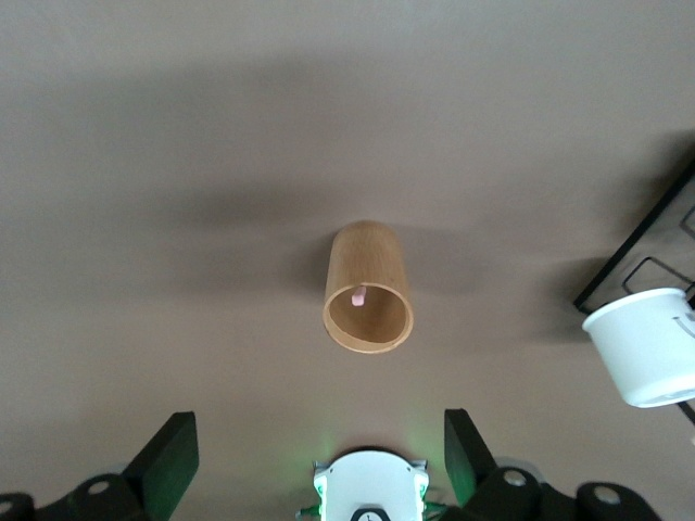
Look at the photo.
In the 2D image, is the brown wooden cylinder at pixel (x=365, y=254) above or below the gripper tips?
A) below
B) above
B) above
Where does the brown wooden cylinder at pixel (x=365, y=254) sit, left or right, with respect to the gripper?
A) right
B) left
A) right
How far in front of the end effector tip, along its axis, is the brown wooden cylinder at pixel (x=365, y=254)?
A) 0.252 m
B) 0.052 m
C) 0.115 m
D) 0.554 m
A) 0.252 m
